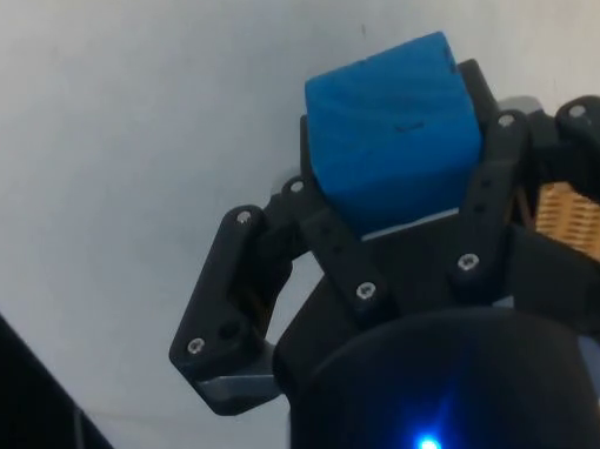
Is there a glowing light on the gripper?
Yes, a light is glowing on the gripper's body.
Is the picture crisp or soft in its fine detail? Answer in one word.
Soft
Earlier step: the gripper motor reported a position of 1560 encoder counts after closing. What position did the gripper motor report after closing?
It reported a position of 1560 encoder counts.
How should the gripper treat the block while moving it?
Keep a steady, firm grip on both sides so it doesn't slip out.
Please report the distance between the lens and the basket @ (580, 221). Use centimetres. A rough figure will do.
42 cm
